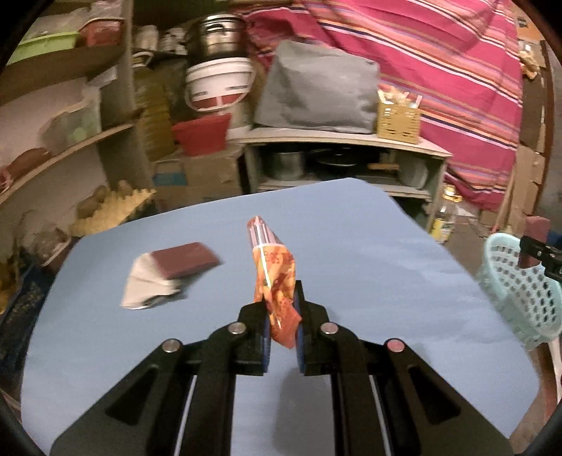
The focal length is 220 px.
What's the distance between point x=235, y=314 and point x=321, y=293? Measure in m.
Roughly 0.099 m in a straight line.
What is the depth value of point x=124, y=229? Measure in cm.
That's 36.4 cm.
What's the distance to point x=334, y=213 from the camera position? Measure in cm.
I'd estimate 37.0 cm.
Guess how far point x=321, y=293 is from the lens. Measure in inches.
Somewhere near 9.3 in.
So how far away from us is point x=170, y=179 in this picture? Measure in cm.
Maybe 67.2 cm.
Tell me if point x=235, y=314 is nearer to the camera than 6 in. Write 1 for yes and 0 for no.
0
